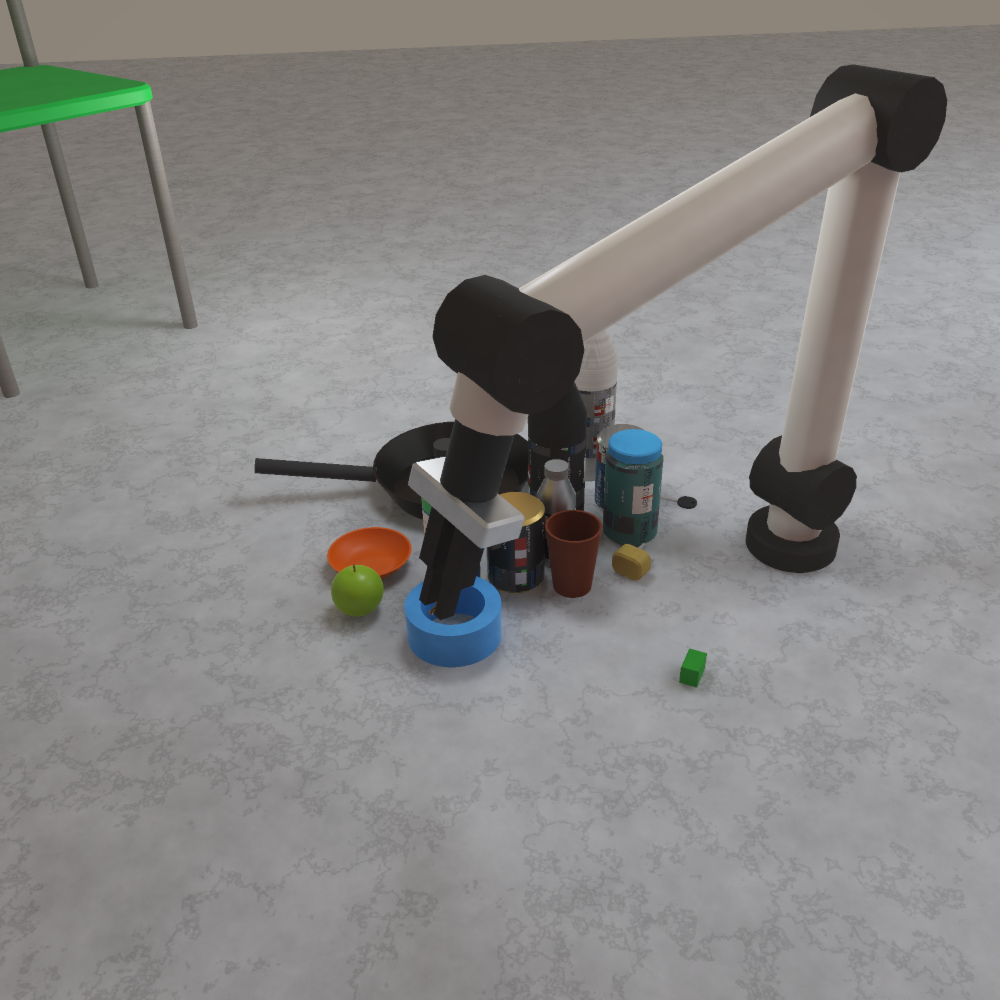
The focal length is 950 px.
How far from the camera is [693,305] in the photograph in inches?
77.47

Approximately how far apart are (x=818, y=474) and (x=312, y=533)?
2.212 ft

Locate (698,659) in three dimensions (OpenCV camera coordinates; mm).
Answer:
(221, 178, 1055)

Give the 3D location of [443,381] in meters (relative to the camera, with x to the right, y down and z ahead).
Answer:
(-0.102, -0.213, 1.701)

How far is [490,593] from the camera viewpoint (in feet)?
3.683

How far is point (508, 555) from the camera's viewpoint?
1.161m

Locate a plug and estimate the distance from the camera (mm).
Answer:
(632,561), 1195 mm

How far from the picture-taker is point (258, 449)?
151.4 centimetres

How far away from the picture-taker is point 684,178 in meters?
2.770

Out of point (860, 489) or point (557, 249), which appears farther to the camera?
point (557, 249)

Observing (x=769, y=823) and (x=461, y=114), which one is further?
(x=461, y=114)

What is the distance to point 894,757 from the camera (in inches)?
37.95

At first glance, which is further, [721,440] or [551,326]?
[721,440]

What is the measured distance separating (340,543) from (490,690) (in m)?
0.329

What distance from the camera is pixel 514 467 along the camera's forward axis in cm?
143.5

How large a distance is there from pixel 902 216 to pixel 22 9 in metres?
2.058

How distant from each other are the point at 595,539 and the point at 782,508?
253mm

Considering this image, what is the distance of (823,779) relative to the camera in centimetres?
94.3
